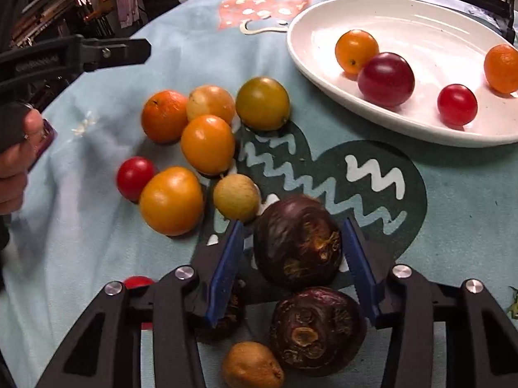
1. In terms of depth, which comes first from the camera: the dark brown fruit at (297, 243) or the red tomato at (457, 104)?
The dark brown fruit is nearer the lens.
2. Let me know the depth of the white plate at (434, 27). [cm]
About 25.3 centimetres from the camera.
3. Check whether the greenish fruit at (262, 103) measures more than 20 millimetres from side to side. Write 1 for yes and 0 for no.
1
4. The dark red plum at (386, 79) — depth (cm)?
The depth is 15.2 centimetres.
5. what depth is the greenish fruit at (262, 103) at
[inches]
Roughly 6.5 inches from the viewpoint.
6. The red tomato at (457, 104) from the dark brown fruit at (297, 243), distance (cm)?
Somewhere around 13.4 centimetres.
